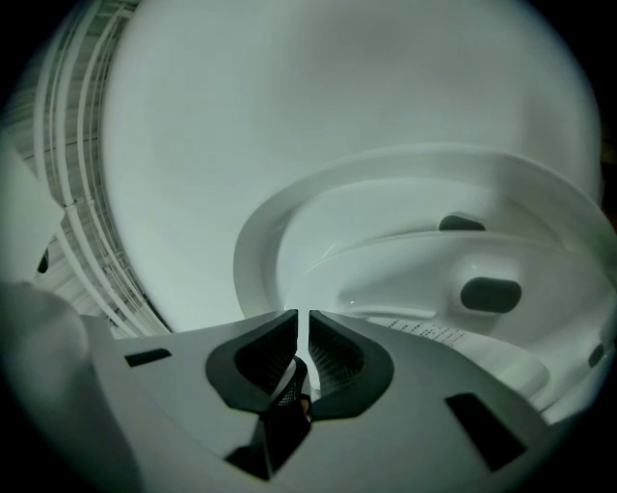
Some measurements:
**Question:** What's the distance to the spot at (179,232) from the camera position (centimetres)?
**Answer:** That's 25.5 centimetres.

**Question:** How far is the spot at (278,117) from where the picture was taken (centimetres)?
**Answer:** Roughly 12.3 centimetres.

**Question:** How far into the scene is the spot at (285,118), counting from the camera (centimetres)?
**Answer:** It's about 12.2 centimetres away.

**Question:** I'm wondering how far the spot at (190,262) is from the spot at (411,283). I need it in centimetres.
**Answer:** About 39.2 centimetres, straight-line.

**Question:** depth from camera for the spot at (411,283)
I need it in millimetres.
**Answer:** The depth is 124 millimetres.

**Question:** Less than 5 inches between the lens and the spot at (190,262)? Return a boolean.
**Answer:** False

